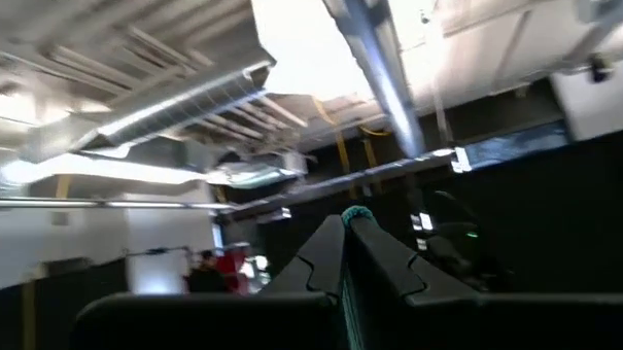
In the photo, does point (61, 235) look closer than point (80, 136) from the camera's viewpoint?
No

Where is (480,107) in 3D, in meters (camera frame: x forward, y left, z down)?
(3.837, -1.974, -0.788)

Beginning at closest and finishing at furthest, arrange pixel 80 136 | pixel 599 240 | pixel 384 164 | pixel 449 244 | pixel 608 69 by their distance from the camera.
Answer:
1. pixel 449 244
2. pixel 599 240
3. pixel 80 136
4. pixel 608 69
5. pixel 384 164

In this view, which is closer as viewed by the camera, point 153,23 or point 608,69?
point 153,23

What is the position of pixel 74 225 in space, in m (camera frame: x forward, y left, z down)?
(3.699, 2.614, 0.563)

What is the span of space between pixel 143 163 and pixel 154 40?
135.9 centimetres

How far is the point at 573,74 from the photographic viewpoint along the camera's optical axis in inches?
131.59

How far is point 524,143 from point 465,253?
3.77 metres

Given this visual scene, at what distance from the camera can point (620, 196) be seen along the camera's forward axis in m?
1.14

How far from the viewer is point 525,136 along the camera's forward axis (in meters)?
3.63

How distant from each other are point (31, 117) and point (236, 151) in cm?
190.7

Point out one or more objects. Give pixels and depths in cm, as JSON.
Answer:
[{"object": "towel", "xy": [355, 214], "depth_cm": 10.6}]

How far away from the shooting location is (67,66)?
2.16 meters

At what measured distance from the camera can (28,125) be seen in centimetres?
258.1

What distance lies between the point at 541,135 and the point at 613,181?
285.8 centimetres

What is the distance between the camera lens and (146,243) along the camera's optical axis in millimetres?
4068

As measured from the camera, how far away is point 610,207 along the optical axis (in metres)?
1.14

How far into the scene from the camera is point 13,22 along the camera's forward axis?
1.79 meters
